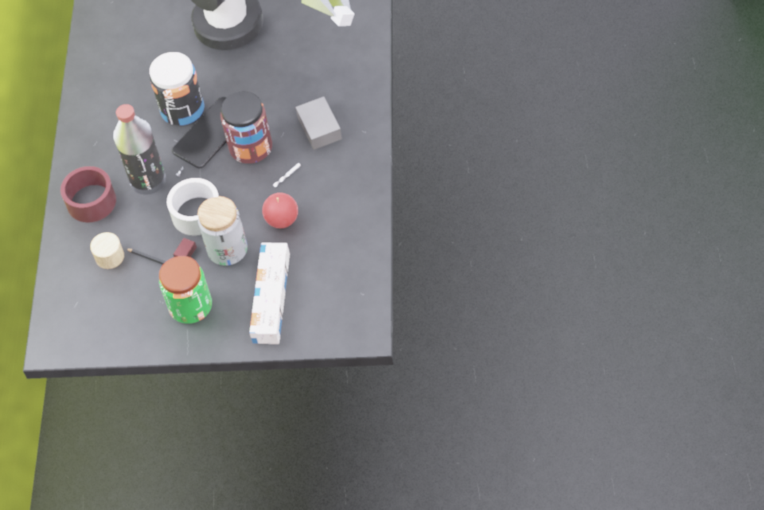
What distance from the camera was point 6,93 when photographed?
11.330ft

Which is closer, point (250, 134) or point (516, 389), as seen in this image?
point (250, 134)

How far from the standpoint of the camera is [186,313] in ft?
9.247

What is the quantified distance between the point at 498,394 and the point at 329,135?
820mm

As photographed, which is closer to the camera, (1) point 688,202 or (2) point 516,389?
(2) point 516,389

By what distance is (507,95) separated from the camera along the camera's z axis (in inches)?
157.46

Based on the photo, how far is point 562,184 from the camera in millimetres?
3842

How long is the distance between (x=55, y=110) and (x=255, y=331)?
4.159 ft

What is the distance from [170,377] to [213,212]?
90.1 cm

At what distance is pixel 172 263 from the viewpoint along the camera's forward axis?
2792mm

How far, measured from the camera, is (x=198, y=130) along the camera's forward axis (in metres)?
3.073

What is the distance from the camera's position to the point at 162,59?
302.4cm

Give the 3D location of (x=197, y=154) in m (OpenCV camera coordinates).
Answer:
(-0.340, -0.184, 3.041)

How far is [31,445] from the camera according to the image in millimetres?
3525

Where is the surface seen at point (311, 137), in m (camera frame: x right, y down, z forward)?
(-0.129, -0.215, 3.012)

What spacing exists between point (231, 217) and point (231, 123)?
207mm

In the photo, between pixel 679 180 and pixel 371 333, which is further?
pixel 679 180

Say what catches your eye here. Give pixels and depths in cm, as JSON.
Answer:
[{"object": "cube", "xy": [343, 16], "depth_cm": 289.2}]
